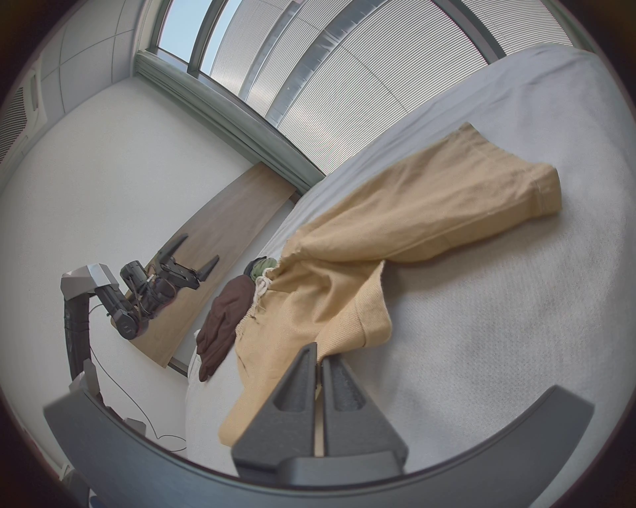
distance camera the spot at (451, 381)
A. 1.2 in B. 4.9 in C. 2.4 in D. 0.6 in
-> C
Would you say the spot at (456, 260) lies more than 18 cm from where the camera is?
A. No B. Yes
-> A
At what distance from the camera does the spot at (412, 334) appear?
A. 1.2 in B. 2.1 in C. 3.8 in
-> C
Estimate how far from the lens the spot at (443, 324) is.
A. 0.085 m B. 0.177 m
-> A
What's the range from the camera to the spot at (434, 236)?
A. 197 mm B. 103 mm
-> B
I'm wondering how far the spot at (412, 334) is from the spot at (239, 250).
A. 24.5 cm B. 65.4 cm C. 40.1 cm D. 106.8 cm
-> D
